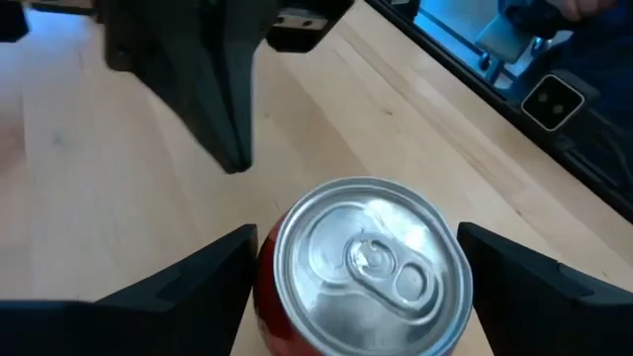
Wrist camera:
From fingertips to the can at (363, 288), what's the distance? 1.1 inches
